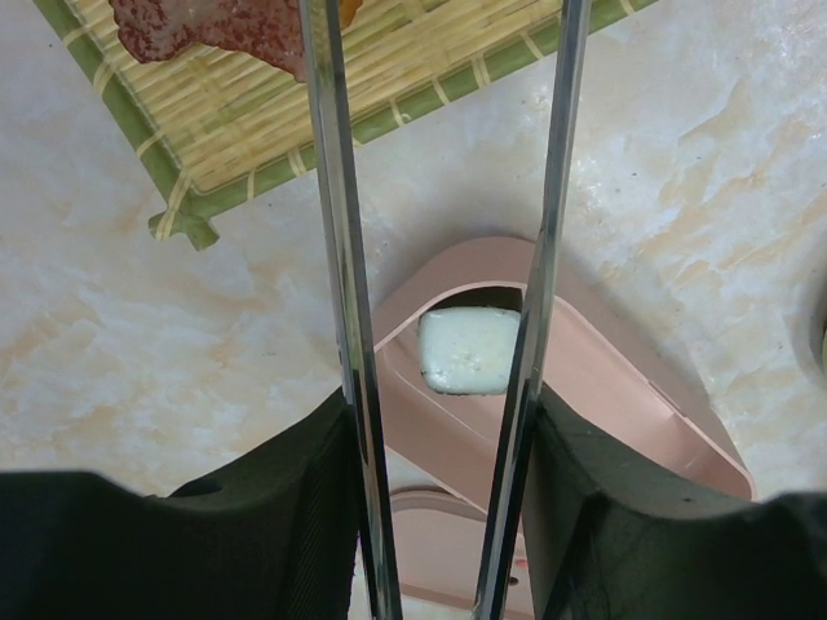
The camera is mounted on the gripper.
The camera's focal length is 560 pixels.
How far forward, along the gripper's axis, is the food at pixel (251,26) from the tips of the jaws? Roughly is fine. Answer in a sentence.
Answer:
The forward offset of the food at pixel (251,26) from the gripper's fingertips along the gripper's axis is 8 centimetres.
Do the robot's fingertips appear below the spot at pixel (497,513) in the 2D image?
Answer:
No.
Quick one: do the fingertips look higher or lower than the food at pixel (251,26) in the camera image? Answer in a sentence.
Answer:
In the camera image, the fingertips appear lower than the food at pixel (251,26).
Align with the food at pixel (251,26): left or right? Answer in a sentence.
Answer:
Relative to the end effector, the food at pixel (251,26) falls on the left.
